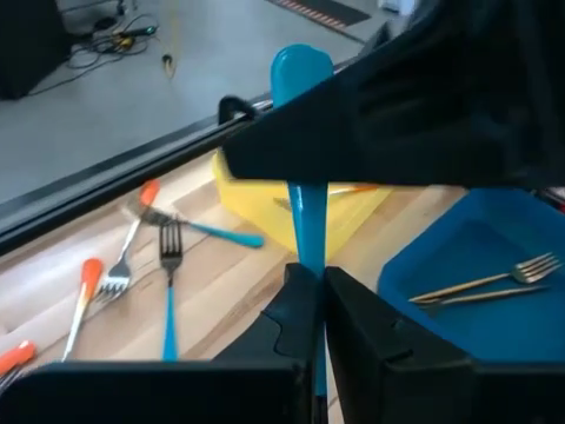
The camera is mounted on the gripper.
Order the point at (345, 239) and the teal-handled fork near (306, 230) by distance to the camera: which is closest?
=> The teal-handled fork near (306, 230)
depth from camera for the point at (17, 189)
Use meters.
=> Approx. 1.651 meters
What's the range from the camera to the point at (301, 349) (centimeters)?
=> Approx. 6.1 centimeters
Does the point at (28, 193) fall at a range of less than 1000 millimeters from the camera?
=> No
